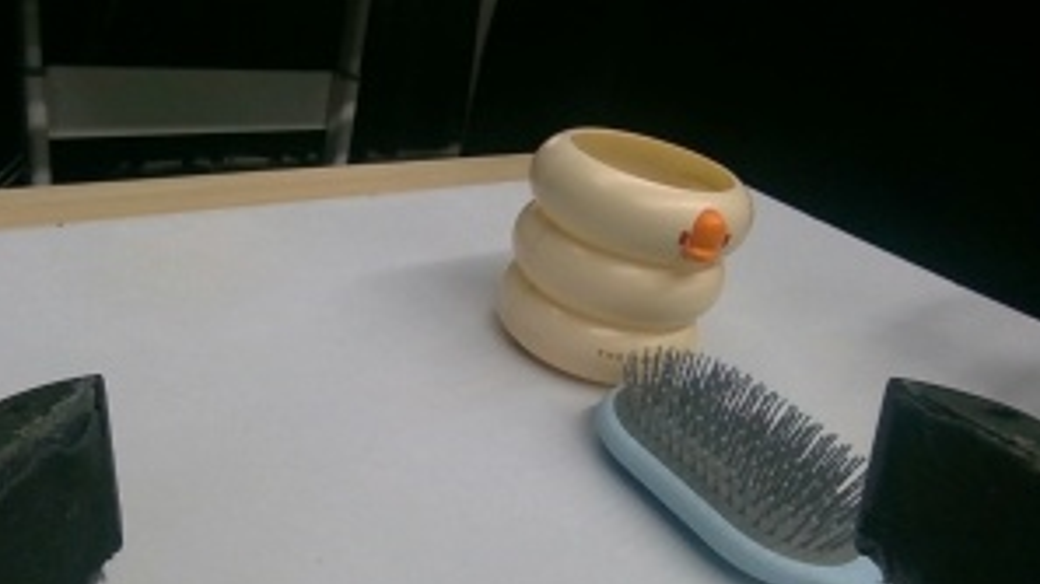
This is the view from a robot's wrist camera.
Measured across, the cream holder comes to 9.6 cm.
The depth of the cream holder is 31.6 cm.
